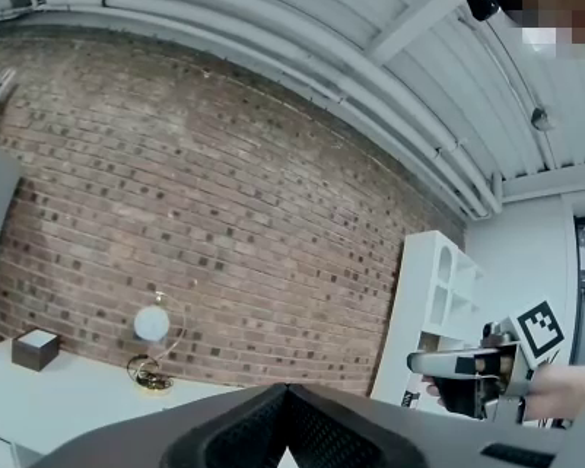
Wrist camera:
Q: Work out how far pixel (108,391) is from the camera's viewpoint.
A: 509 millimeters
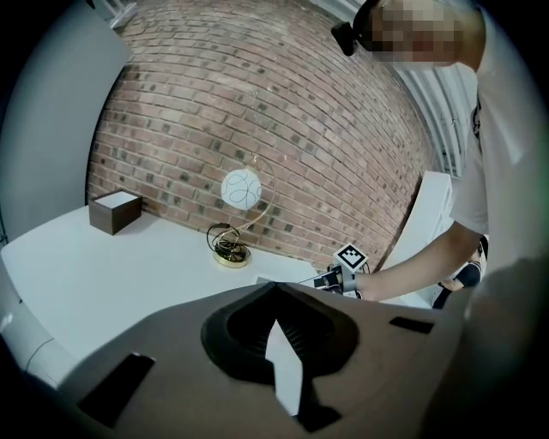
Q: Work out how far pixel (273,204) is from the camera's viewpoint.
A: 619 millimeters
